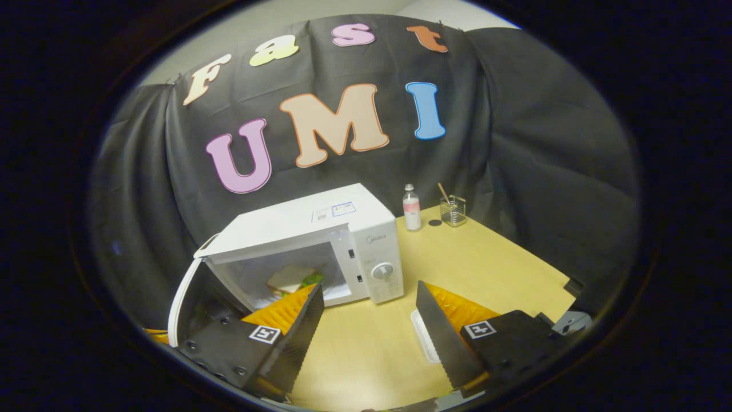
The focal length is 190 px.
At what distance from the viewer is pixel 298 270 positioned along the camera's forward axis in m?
0.45

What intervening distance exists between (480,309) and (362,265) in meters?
0.26

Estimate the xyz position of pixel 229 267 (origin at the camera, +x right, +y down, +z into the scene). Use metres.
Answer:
(-0.321, 0.151, 0.319)

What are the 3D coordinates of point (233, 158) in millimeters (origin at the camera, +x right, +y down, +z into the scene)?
(-529, -232, 554)

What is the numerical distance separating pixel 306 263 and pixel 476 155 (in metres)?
0.90

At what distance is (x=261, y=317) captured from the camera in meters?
0.08

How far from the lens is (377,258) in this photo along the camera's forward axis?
32.3cm

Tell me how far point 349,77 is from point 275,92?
28.7 cm

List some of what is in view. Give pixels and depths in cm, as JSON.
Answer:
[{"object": "bottle", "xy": [411, 208], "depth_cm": 64.1}, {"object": "dial", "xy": [381, 270], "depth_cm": 33.0}, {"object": "white tray", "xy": [424, 337], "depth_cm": 25.9}, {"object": "bench", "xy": [492, 263], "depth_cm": 41.6}]

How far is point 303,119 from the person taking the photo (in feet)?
1.83

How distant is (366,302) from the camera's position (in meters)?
0.40

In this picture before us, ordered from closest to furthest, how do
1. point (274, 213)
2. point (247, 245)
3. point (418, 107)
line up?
point (247, 245) → point (274, 213) → point (418, 107)

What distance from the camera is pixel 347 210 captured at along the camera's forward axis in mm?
368

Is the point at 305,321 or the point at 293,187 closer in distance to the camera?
the point at 305,321

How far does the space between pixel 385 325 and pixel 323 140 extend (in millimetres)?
669

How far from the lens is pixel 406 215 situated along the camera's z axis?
0.66m

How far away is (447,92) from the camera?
600 millimetres

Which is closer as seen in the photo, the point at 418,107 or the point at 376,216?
the point at 376,216
